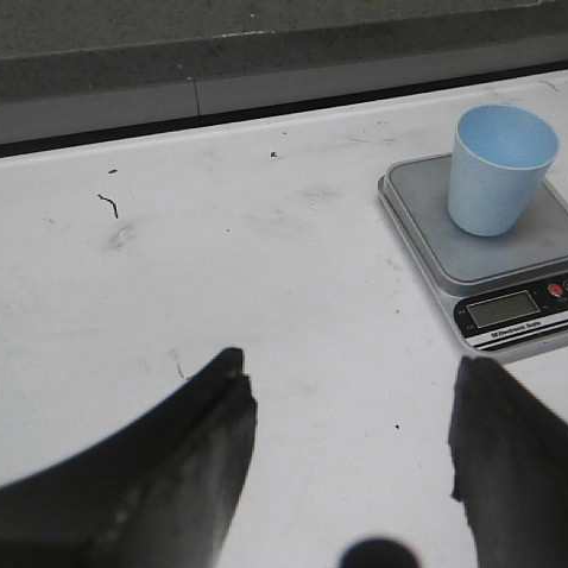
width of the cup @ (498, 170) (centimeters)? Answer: 6.8cm
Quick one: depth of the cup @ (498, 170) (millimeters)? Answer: 403mm
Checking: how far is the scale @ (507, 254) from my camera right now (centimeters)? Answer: 46.2cm
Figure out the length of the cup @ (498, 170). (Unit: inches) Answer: 4.0in
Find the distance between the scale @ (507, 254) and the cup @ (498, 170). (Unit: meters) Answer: 0.085m
